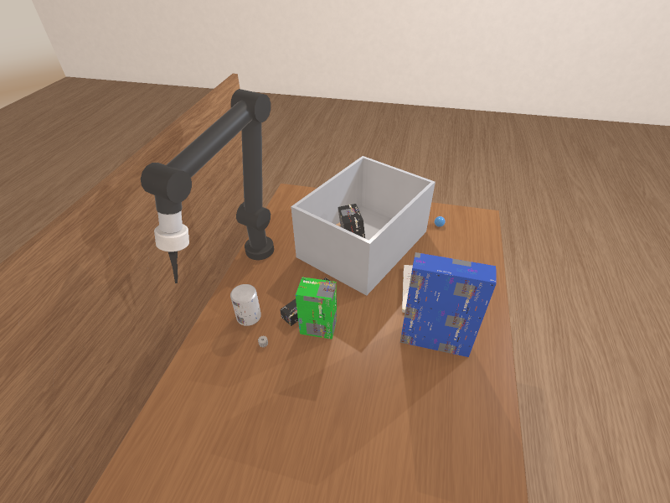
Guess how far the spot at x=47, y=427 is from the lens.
around 0.895 m

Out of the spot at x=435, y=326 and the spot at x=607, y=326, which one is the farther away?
the spot at x=607, y=326

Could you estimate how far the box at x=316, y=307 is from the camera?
around 1.083 m

